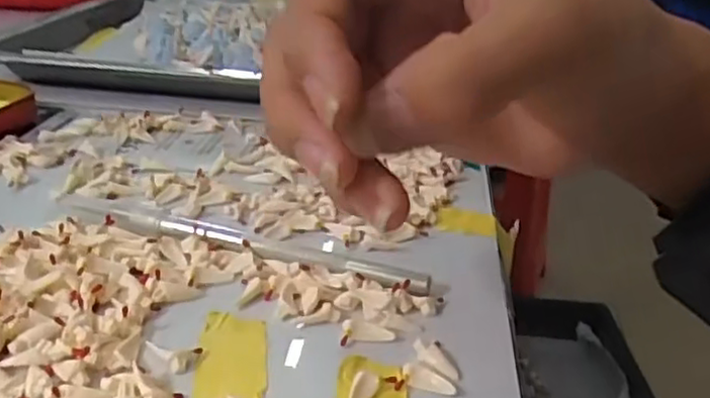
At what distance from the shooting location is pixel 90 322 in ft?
0.663

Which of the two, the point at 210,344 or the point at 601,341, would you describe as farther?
the point at 601,341

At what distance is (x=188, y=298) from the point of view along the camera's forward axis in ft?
0.744

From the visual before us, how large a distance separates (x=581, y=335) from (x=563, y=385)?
0.140 metres

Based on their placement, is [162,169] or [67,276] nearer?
[67,276]

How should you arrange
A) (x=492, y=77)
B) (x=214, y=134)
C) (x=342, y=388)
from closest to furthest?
(x=492, y=77) → (x=342, y=388) → (x=214, y=134)

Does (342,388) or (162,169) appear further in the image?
(162,169)

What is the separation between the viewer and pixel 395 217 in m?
0.158

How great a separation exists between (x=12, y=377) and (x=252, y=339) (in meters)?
0.066

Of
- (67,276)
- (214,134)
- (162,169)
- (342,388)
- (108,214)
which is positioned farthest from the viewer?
(214,134)

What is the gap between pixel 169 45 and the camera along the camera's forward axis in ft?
1.416

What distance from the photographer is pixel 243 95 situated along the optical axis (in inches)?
15.63

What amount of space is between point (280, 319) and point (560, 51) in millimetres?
120

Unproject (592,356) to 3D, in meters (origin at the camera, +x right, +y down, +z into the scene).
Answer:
(0.437, 0.289, 1.272)

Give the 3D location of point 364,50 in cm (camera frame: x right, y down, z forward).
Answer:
(0.3, -4.0, 18.4)

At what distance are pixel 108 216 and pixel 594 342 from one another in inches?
47.10

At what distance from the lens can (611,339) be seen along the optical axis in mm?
1306

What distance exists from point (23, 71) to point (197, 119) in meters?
0.118

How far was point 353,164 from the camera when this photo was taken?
15.2cm

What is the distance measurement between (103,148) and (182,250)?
112 millimetres

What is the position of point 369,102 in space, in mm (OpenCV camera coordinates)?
(3, -22, 154)

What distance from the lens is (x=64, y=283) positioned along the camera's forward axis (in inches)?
8.66

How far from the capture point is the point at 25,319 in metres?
0.202
